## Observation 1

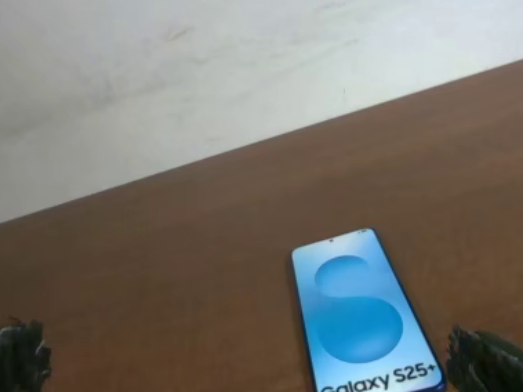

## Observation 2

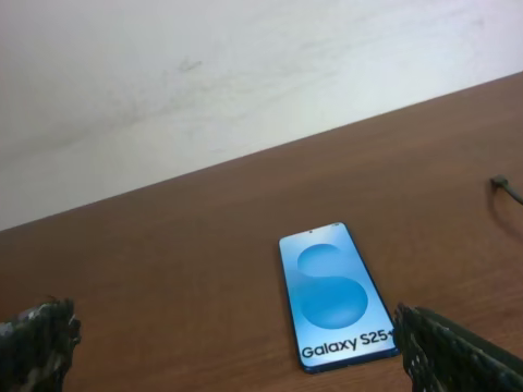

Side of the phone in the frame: right.
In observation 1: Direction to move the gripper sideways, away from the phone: left.
